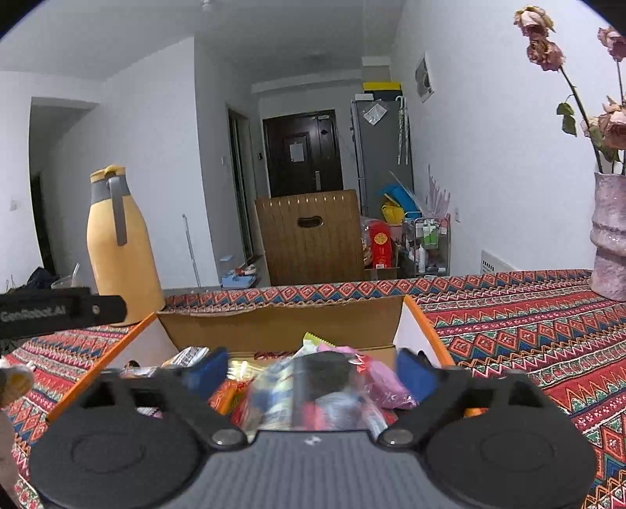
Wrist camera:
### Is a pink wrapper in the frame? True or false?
True

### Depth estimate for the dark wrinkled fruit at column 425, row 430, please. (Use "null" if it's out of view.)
null

